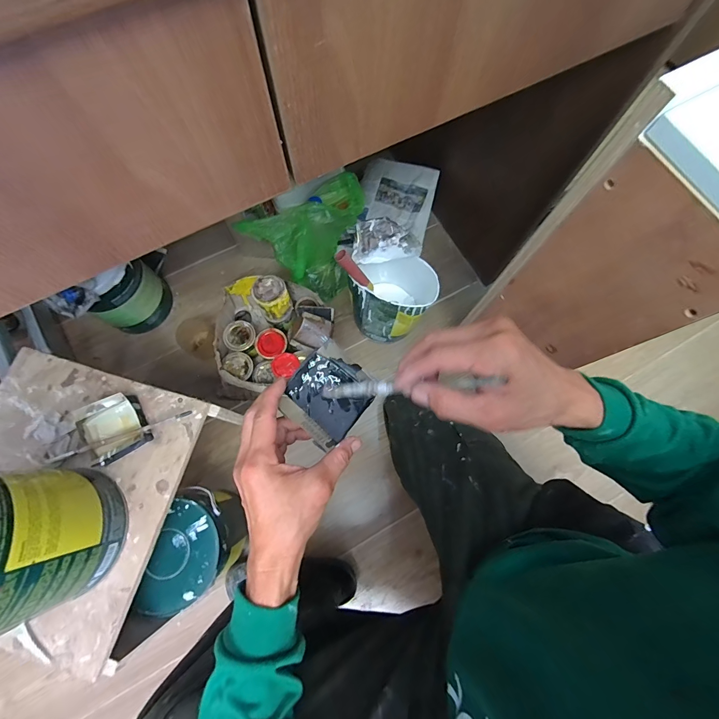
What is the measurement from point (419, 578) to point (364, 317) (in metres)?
0.565

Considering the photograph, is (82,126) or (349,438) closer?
(82,126)

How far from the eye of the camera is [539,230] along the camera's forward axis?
1.504 feet

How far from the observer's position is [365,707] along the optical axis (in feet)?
1.150

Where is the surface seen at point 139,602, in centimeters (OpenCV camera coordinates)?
(-33.2, 36.6, 52.2)

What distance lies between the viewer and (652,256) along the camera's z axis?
34.8cm

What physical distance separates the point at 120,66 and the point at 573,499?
67.8 cm

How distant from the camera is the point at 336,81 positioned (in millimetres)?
238

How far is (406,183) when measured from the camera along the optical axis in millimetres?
852

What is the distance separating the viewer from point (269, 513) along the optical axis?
276mm

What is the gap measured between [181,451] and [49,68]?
17.21 inches

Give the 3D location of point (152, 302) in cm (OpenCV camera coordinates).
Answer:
(-48.5, -13.2, 80.9)

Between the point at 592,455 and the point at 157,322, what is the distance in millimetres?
919

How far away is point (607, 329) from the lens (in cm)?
43.8

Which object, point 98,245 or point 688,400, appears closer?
point 98,245

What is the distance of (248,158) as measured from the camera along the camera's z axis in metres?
0.256

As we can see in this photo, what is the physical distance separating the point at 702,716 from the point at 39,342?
106.6cm

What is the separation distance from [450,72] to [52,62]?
0.263 m

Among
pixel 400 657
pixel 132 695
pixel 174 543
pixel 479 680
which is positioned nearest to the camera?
pixel 479 680

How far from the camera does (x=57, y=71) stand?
0.539ft

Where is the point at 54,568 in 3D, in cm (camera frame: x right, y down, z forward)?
(-31.1, 21.3, 35.3)

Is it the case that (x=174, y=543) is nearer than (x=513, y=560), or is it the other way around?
(x=513, y=560)

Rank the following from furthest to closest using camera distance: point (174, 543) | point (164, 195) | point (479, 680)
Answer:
point (174, 543) → point (479, 680) → point (164, 195)
